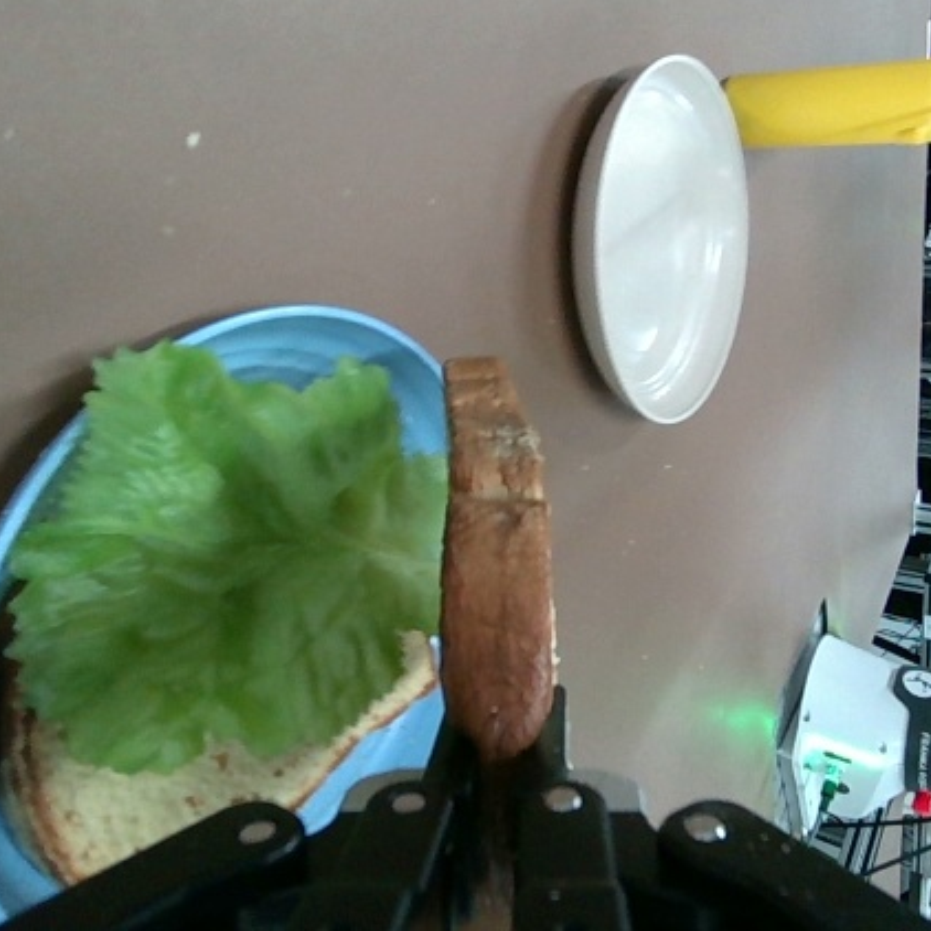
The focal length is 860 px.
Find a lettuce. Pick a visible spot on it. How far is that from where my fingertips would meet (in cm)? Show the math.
Where the fingertips would meet: pixel (504, 734), depth ~ 16.4 cm
Lettuce: pixel (232, 557), depth ~ 23.4 cm
Forward = object depth - fingertip depth = 23.4 - 16.4 = 7.0 cm
Right of the fingertips ~ -7.9 cm
Down from the fingertips ~ -2.2 cm
Total distance = sqrt(forward**2 + right**2 + down**2) = sqrt(7.0**2 + (-7.9)**2 + (-2.2)**2) = 10.8 cm
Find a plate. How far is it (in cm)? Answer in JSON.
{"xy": [323, 340], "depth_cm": 28.3}
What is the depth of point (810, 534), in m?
0.98
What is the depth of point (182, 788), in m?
0.24
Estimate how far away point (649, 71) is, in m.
0.45
